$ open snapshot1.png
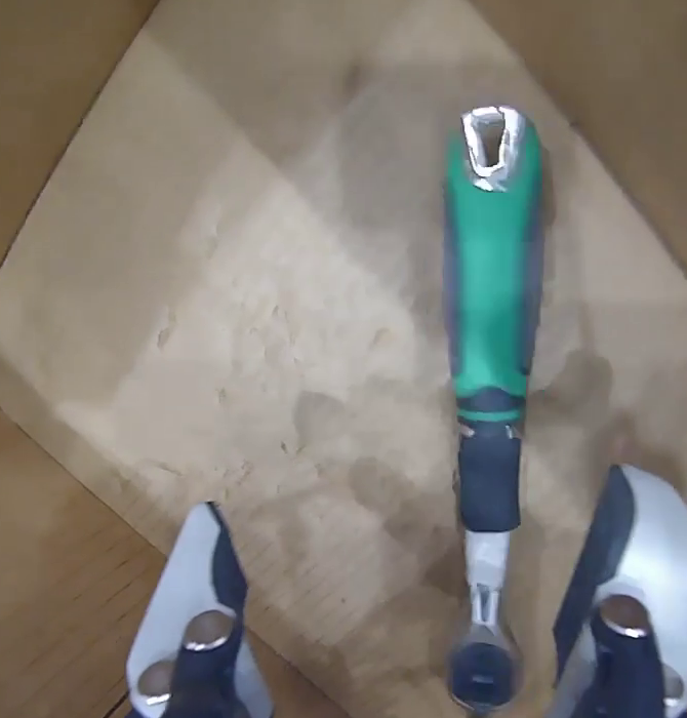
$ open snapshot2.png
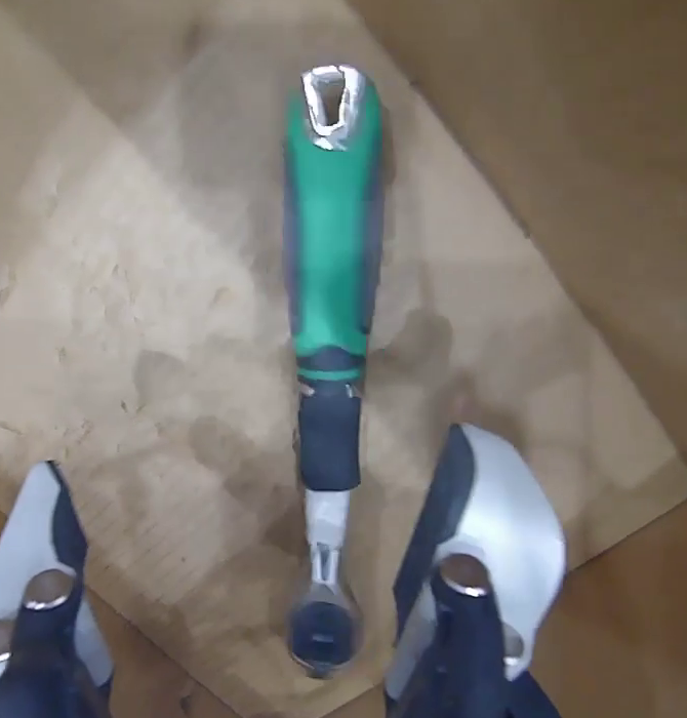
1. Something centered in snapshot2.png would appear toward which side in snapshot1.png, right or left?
right
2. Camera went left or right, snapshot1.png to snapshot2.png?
right
